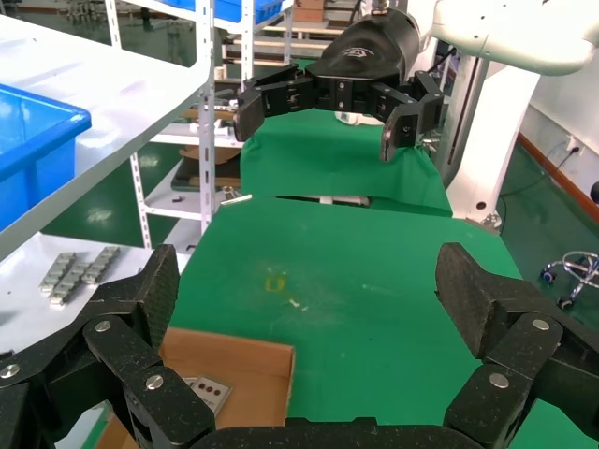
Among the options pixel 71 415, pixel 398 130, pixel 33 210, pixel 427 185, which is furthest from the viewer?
pixel 427 185

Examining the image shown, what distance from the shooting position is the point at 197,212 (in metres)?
1.725

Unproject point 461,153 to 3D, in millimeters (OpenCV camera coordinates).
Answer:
(737, -322, 1897)

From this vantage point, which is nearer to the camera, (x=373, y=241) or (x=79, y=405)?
(x=79, y=405)

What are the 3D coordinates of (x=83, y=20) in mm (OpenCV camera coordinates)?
(-2646, -2509, 4844)

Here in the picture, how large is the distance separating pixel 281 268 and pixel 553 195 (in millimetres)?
3009

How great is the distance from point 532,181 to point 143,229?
9.485 feet

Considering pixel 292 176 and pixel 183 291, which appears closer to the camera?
pixel 183 291

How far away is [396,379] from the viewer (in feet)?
1.797

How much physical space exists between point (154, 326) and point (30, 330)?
74.6 cm

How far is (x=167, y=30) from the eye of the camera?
18.045 ft

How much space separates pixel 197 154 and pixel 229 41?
0.945 metres

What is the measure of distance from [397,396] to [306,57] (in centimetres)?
225.1

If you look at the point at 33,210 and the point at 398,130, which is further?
the point at 33,210

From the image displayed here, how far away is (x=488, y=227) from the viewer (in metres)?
0.899

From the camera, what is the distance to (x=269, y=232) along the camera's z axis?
32.10 inches

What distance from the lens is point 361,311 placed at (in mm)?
649

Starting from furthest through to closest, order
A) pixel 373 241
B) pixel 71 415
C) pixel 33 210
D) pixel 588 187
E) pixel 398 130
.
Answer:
pixel 588 187, pixel 373 241, pixel 33 210, pixel 398 130, pixel 71 415

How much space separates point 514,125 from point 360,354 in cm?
158.9

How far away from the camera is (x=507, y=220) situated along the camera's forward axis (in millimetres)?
2701

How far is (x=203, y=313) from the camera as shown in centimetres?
61.8

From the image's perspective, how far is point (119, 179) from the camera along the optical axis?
8.552 feet

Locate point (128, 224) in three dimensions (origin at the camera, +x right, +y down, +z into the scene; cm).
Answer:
(-94.4, 0.3, 219.7)
